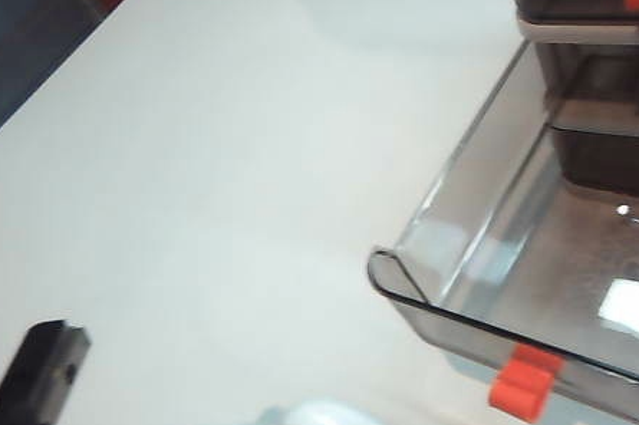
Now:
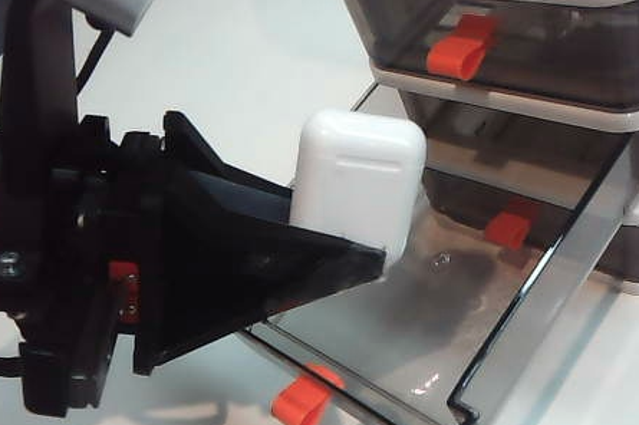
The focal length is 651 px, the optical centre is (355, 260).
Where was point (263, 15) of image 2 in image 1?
[316, 14]
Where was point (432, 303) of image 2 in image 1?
[589, 278]
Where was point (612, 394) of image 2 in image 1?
out of view
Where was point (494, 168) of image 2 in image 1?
out of view
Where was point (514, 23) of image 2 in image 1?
out of view
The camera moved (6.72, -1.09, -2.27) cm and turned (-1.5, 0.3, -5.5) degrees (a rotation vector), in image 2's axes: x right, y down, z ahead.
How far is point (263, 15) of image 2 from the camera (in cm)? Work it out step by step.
Match in image 1: (316, 14)
Lens distortion: small
Without the rotation = (316, 14) rotated by (1.5, -0.3, 5.5) degrees = (337, -9)
Parallax in x = 337 - 263 = 74 px
Pixels from centre = 337 - 355 = -18 px
Depth = (focal length · move right - pixels from centre · move ahead) / parallax = (651 · 6.72 - (-18) · (-2.27)) / 74 = (4374.72 - 40.86) / 74 = 4333.86 / 74 = 58.6 cm
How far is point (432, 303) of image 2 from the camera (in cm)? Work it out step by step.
Match in image 1: (589, 278)
Lens distortion: small
Without the rotation = (589, 278) rotated by (1.5, -0.3, 5.5) degrees = (583, 283)
Parallax in x = 583 - 432 = 151 px
Pixels from centre = 583 - 355 = 228 px
Depth = (focal length · move right - pixels from centre · move ahead) / parallax = (651 · 6.72 - 228 · (-2.27)) / 151 = (4374.72 - (-517.56)) / 151 = 4892.28 / 151 = 32.4 cm
